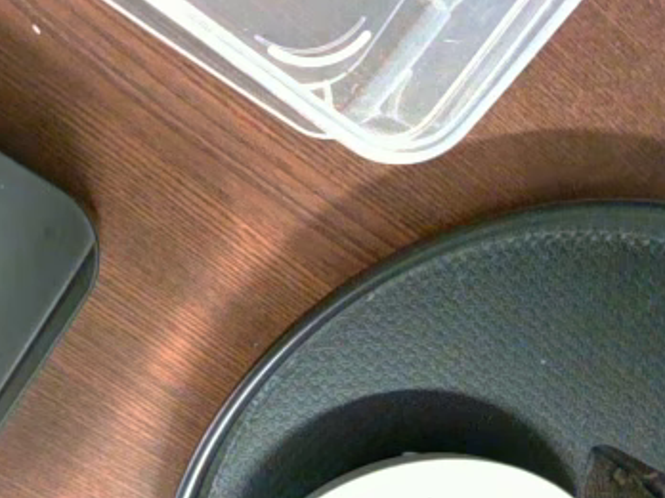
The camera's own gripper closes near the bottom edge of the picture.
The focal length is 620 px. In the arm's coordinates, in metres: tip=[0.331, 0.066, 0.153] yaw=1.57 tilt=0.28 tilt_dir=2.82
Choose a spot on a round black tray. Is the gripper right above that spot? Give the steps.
Round black tray: at (629, 327)
Going straight down, the gripper lands at: (247, 269)
Offset right in the image ≈ 0.169 m
Offset up in the image ≈ -0.028 m
Image right, in the arm's axes = (cos(yaw), sin(yaw)) = (cos(1.57), sin(1.57)) = (0.001, 1.000)
Image up, in the arm's axes = (-sin(yaw), cos(yaw)) = (-1.000, 0.001)
Move = offset right * image right + offset up * image up = 0.169 * (0.001, 1.000) + (-0.028) * (-1.000, 0.001) = (0.028, 0.169) m
New position = tip + move = (0.331, 0.066) + (0.028, 0.169) = (0.359, 0.235) m
Length of the move = sqrt(0.028^2 + 0.169^2) = 0.171 m
Lined up (within 0.02 m)? 0.171 >= 0.02, so no
